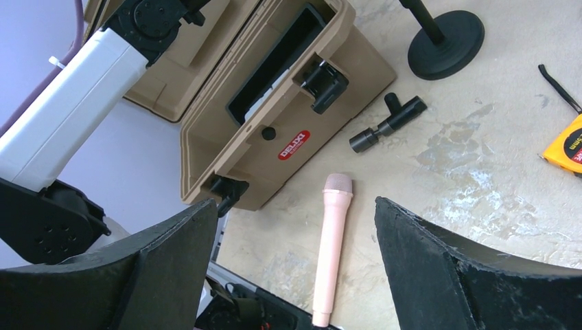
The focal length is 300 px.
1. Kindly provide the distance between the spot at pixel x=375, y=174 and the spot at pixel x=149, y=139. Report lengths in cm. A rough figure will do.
54
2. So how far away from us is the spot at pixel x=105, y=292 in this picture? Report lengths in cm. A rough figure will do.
7
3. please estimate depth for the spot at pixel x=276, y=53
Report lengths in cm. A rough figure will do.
60
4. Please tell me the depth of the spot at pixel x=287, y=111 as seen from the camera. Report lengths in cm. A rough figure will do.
48
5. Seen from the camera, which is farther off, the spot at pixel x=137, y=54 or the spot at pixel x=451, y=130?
spot at pixel x=451, y=130
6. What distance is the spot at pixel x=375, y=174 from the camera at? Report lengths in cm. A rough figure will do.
48
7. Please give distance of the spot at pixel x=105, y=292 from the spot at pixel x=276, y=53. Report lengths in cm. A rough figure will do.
60
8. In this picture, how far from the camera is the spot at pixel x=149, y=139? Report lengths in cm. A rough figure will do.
71
